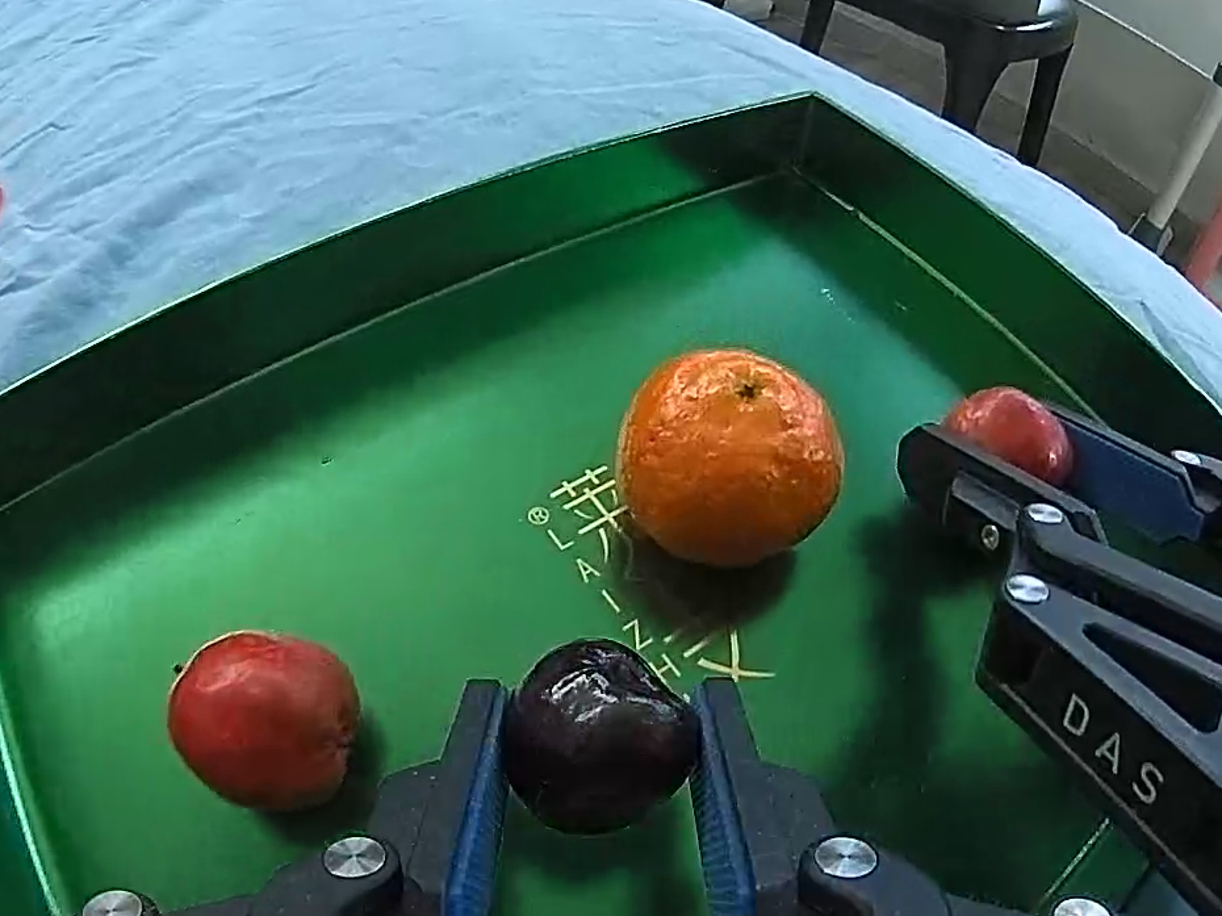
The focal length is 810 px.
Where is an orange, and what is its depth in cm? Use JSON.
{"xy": [729, 455], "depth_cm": 14.6}
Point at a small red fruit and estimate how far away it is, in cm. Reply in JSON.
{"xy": [262, 715], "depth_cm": 11.9}
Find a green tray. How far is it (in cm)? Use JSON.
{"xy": [358, 448], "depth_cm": 18.6}
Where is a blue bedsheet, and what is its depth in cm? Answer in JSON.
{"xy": [196, 80], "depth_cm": 30.1}
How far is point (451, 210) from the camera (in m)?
0.202
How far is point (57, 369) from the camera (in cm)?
15.8
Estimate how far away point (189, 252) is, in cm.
22.2
